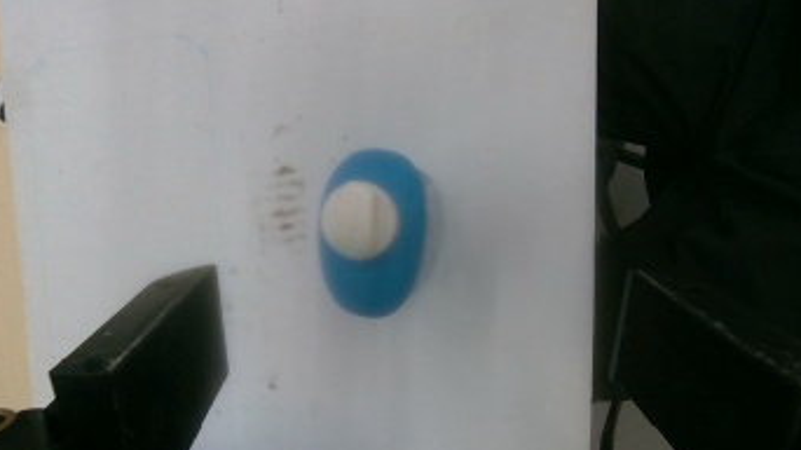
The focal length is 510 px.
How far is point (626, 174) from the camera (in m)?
0.84
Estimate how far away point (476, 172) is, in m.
0.39
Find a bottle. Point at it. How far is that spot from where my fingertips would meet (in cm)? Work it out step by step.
Where the fingertips would meet: pixel (411, 313), depth ~ 11.4 cm
Bottle: pixel (375, 233), depth ~ 21.3 cm
Ahead = object depth - fingertip depth = 21.3 - 11.4 = 9.9 cm
Right of the fingertips ~ -0.6 cm
Down from the fingertips ~ -2.7 cm
Total distance = sqrt(ahead**2 + right**2 + down**2) = sqrt(9.9**2 + (-0.6)**2 + (-2.7)**2) = 10.3 cm
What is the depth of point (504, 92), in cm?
38.0
